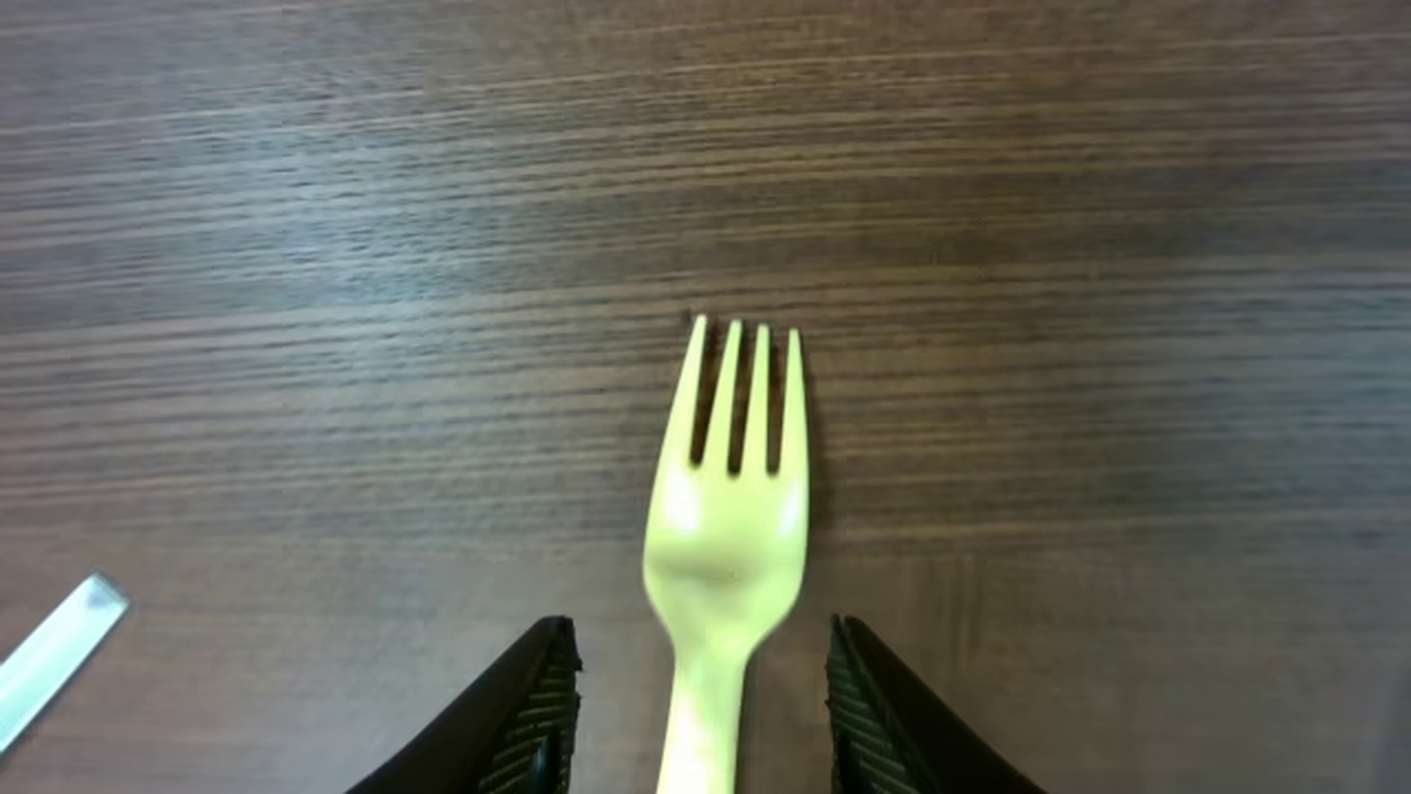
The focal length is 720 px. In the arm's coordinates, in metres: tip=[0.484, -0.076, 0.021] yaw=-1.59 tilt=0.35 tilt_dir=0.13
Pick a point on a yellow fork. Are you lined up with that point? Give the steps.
Yellow fork: at (728, 519)
Where the gripper would land: (707, 591)
Offset right in the image: about 0.003 m
Offset up in the image: about 0.011 m
Image right, in the arm's axes = (cos(yaw), sin(yaw)) = (cos(-1.59), sin(-1.59)) = (-0.019, -1.000)
Image up, in the arm's axes = (-sin(yaw), cos(yaw)) = (1.000, -0.019)
Move = offset right * image right + offset up * image up = 0.003 * (-0.019, -1.000) + 0.011 * (1.000, -0.019) = (0.011, -0.003) m
New position = tip + move = (0.484, -0.076) + (0.011, -0.003) = (0.495, -0.079) m
Distance to move = sqrt(0.011^2 + (-0.003)^2) = 0.011 m
Lined up (within 0.02 m)? 0.011 < 0.02, so yes
